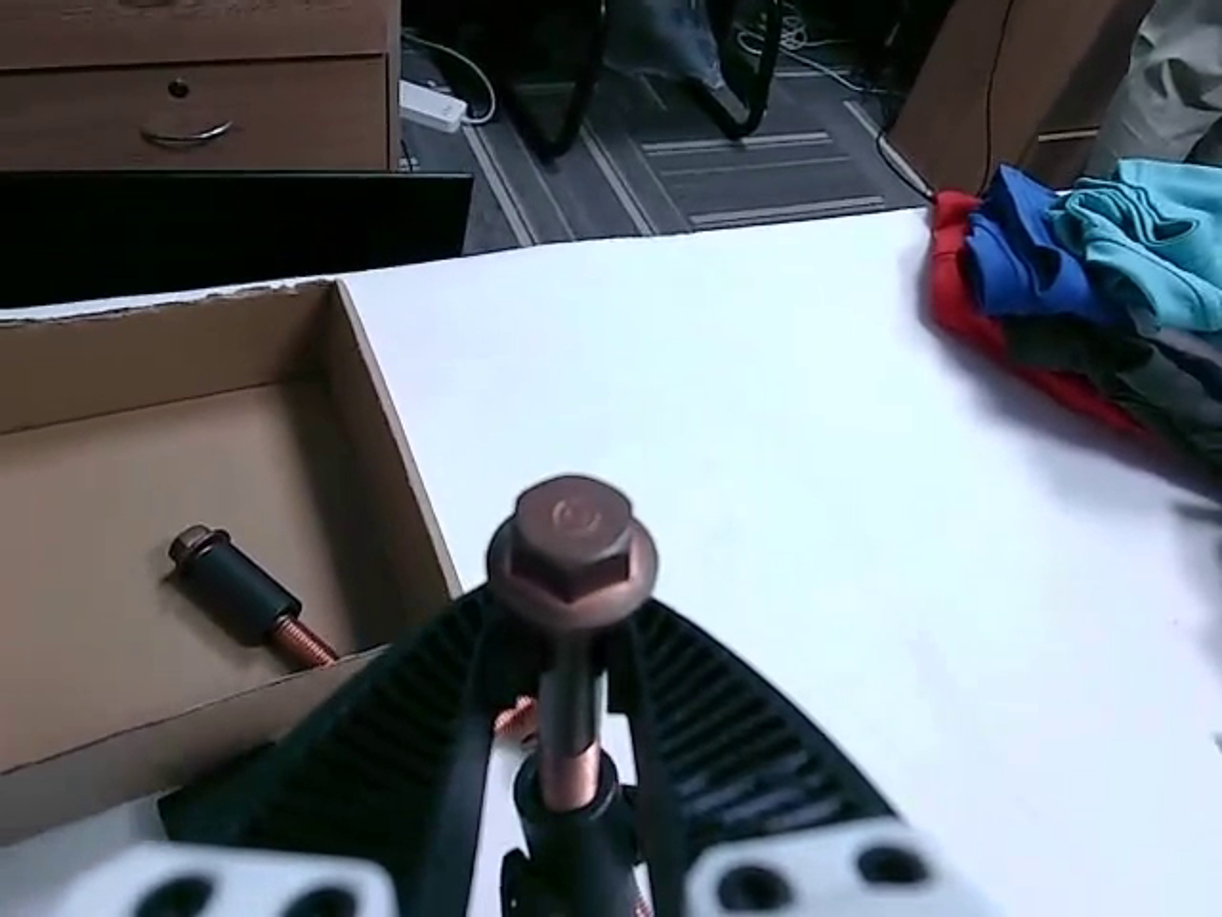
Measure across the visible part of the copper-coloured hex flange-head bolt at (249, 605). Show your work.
Real span ≈ 2.4 cm
Opposite edges: (228, 627), (274, 579)
Span in pixels = sqrt((274 - 228)^2 + (627 - 579)^2) = 66 px
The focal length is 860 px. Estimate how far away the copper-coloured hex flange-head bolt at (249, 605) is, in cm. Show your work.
Depth = focal length * real span / span in pixels = 860 * 2.4 / 66 = 31.3 cm
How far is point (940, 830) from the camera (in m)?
0.307
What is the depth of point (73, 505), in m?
0.330
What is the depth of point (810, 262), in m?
0.501
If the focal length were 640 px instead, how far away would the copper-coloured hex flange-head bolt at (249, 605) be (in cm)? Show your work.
Depth = focal length * real span / span in pixels = 640 * 2.4 / 66 = 23.3 cm
